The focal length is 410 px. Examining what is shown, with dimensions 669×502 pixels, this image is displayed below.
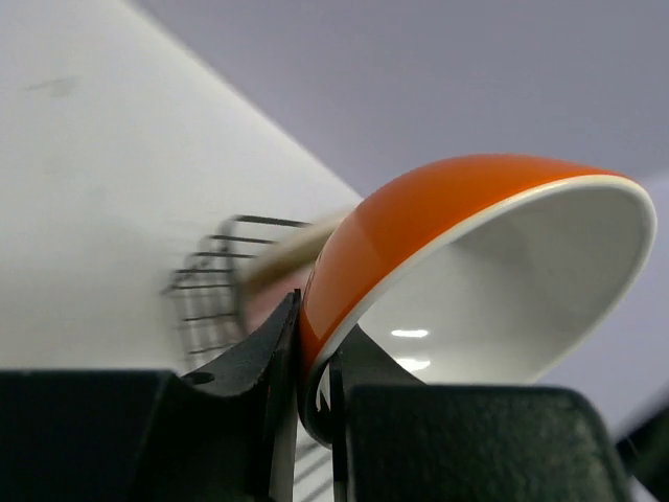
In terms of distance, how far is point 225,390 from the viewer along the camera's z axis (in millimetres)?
63

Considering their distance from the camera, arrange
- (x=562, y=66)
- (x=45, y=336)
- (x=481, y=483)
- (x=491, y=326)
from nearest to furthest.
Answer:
(x=481, y=483) → (x=491, y=326) → (x=45, y=336) → (x=562, y=66)

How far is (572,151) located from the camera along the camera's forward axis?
0.741 metres

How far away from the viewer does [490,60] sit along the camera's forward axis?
1.845 feet

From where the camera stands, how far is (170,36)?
1.677 ft

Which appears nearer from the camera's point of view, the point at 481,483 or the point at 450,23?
the point at 481,483

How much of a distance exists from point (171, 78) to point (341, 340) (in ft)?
1.646

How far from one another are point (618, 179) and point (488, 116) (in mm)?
625

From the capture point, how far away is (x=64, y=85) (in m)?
0.370

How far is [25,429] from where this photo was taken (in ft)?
0.101

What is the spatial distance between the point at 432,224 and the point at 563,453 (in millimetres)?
64

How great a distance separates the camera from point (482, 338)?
0.568 feet

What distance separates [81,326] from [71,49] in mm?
269

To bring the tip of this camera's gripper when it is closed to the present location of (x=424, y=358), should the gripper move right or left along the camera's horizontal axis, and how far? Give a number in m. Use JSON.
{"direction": "right", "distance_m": 0.045}

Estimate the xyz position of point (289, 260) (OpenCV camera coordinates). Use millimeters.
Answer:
(-36, 6, 334)

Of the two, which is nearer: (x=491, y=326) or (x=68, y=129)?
(x=491, y=326)

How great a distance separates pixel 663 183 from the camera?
32.42 inches

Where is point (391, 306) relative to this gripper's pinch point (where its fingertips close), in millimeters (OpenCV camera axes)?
(30, 5, 21)

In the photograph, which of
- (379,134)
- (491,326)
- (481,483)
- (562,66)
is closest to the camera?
(481,483)

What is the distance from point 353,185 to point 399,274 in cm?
73.4

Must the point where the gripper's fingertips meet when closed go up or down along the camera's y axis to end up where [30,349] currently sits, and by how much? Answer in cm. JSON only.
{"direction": "down", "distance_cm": 5.0}

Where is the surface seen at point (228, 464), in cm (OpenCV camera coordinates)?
(-1.5, 3.0, 5.7)

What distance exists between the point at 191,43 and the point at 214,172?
17.6cm

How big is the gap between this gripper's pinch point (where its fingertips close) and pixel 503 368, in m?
0.084

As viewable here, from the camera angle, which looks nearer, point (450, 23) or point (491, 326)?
point (491, 326)

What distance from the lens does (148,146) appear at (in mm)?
429

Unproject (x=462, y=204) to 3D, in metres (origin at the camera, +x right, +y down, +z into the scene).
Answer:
(0.028, -0.011, 0.089)
